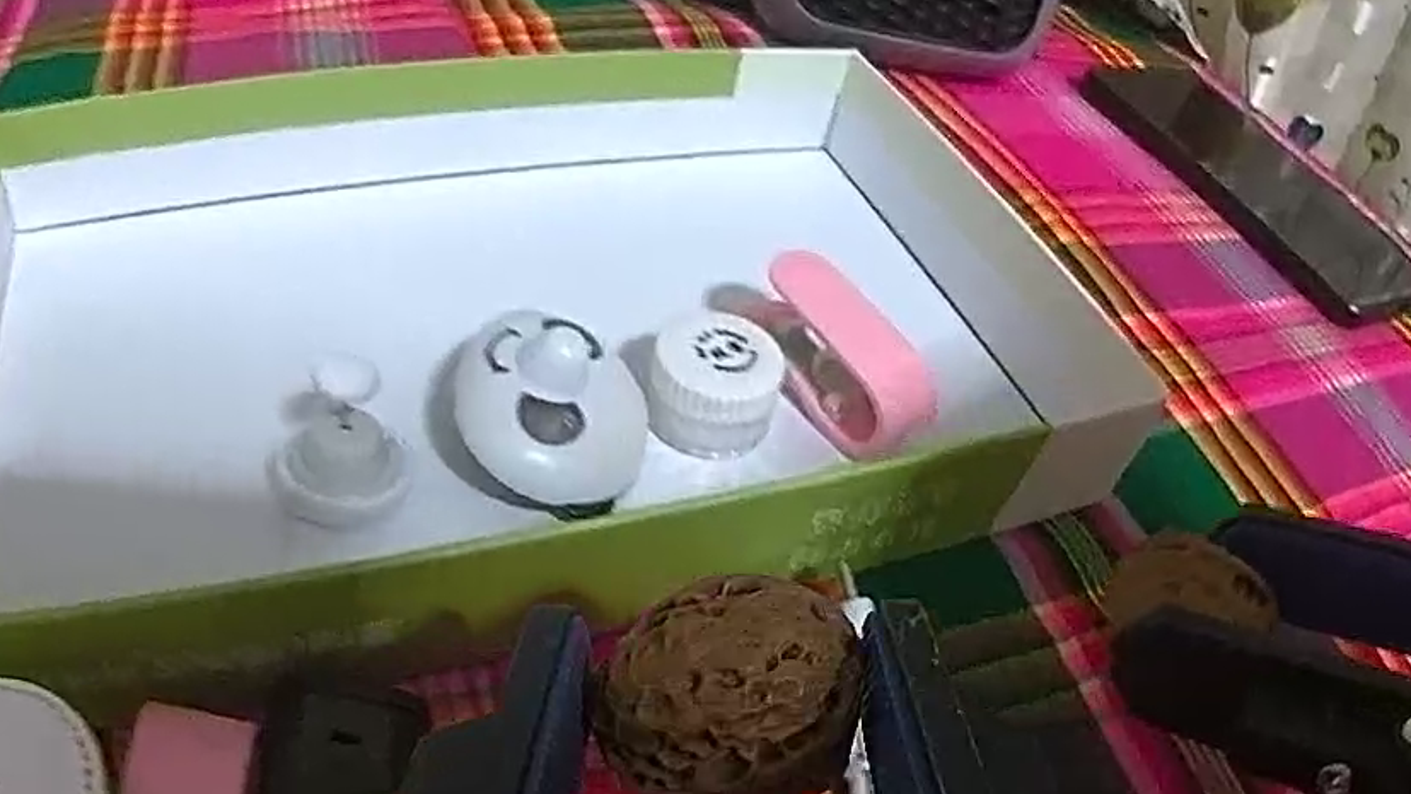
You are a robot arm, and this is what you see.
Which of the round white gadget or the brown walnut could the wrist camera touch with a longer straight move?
the round white gadget
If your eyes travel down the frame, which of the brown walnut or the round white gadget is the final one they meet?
the brown walnut
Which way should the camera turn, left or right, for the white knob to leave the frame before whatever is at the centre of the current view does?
right
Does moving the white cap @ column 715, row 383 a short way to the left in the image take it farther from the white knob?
no
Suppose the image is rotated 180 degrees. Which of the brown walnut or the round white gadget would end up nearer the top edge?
the brown walnut
